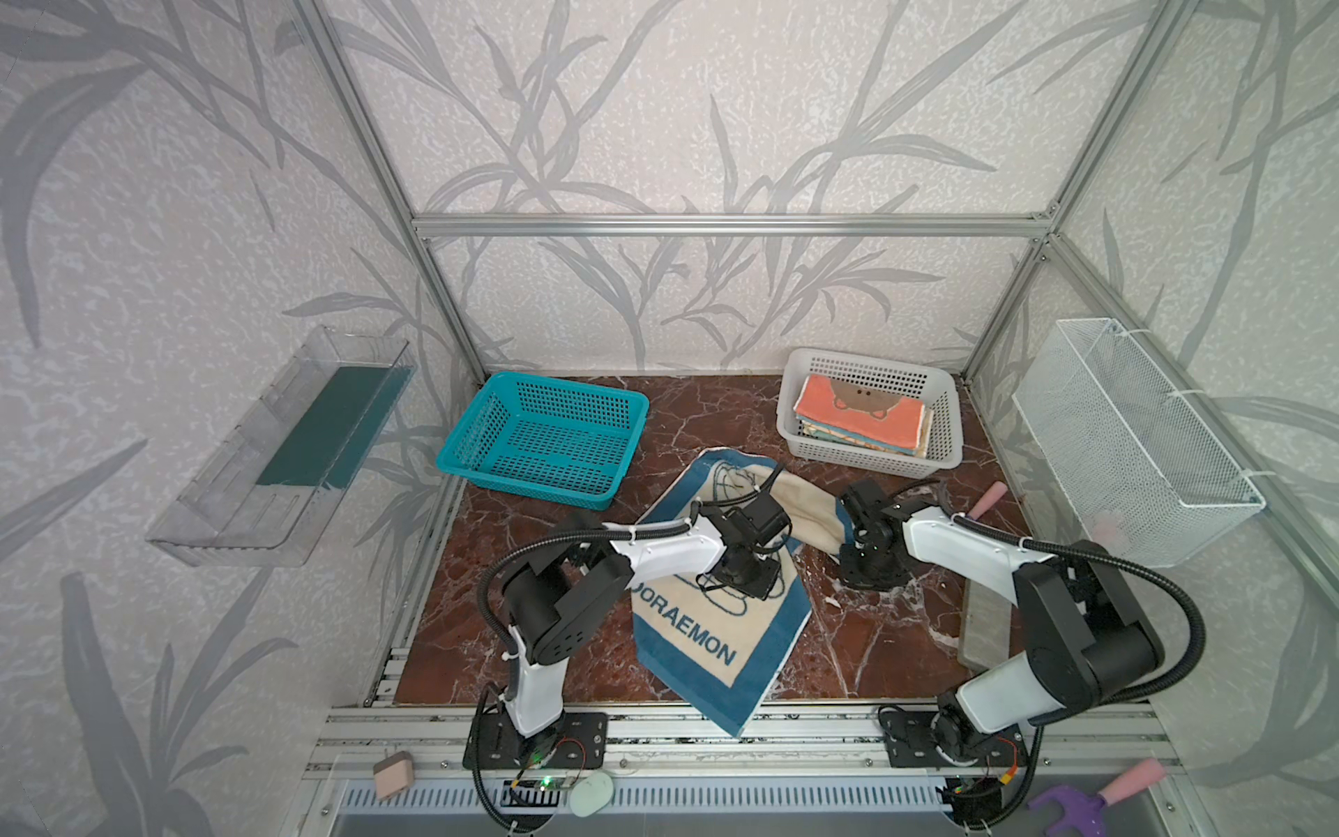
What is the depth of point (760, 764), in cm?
75.0
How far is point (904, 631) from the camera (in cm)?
86.2
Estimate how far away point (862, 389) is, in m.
1.15
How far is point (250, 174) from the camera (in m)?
0.66
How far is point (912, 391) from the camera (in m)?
1.15
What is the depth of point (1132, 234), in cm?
82.0
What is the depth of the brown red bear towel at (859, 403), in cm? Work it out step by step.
Physical span ≈ 28.0 cm
Edges: (795, 382), (923, 424)
Span in pixels = √((923 - 795)² + (424 - 382)²) = 135 px
Focal length ≈ 510 px
Distance = focal length · physical span / span in pixels = 510 · 28.0 / 135 = 105.8 cm
